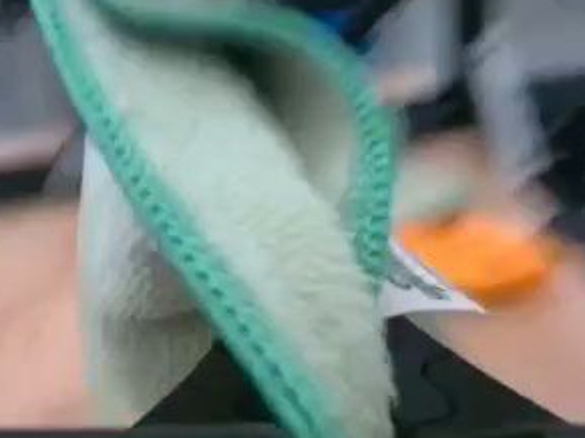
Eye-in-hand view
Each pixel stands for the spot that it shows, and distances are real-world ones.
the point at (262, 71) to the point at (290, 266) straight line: 41 mm
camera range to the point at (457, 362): 74 mm
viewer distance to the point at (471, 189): 596 mm
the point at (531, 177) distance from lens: 602 mm
